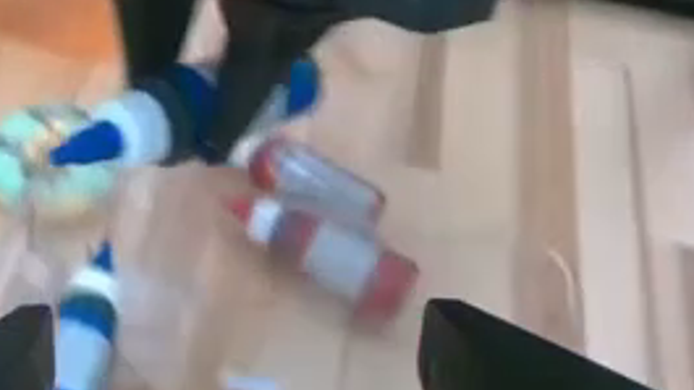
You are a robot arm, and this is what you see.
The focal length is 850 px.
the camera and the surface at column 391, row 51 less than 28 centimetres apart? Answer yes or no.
No
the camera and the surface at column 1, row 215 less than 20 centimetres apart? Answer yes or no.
No
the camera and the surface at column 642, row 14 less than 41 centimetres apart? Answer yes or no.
No
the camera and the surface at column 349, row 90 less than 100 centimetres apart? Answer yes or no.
Yes
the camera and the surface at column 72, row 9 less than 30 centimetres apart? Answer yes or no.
No
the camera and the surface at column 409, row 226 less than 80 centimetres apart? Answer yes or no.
Yes
